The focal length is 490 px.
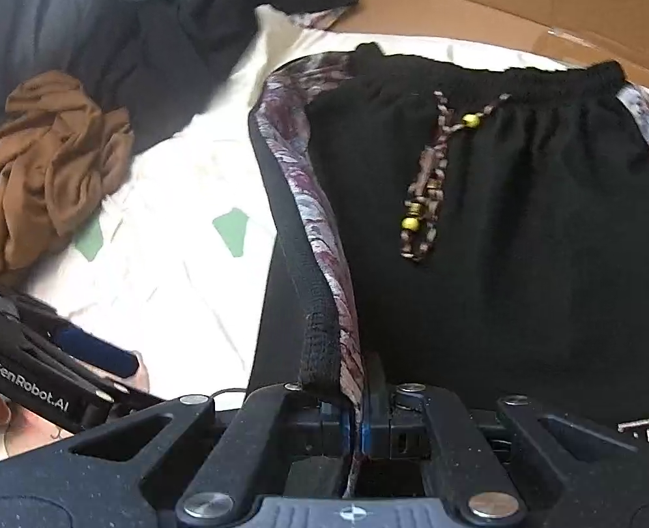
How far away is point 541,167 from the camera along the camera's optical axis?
0.362 m

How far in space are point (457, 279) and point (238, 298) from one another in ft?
0.649

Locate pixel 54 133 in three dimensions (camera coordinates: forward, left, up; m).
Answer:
(0.556, 0.363, 0.170)

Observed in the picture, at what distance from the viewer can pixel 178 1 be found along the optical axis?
0.529 meters

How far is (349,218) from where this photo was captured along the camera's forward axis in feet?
1.310

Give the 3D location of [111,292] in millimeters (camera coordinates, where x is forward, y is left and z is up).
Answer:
(487, 230, -32)

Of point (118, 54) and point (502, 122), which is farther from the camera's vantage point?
point (118, 54)

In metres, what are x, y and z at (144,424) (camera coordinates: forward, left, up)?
(0.081, 0.033, -0.029)

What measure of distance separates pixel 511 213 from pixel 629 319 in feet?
0.397

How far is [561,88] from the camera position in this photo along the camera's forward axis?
0.378 m

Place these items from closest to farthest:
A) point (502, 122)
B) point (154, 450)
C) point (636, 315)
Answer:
1. point (154, 450)
2. point (636, 315)
3. point (502, 122)

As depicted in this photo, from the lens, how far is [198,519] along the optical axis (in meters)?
0.055

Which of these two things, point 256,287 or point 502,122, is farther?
point 256,287

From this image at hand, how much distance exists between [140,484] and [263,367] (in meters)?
0.322

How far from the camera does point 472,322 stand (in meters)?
0.331

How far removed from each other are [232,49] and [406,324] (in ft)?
1.241

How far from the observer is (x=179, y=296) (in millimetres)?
457

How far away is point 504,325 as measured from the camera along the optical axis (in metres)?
0.321

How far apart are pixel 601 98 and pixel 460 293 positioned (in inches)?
8.73

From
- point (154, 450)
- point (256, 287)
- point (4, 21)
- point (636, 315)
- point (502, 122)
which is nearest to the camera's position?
point (154, 450)

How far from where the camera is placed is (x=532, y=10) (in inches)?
18.82

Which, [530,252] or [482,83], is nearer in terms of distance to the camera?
[530,252]

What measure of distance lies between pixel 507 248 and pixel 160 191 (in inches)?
14.74
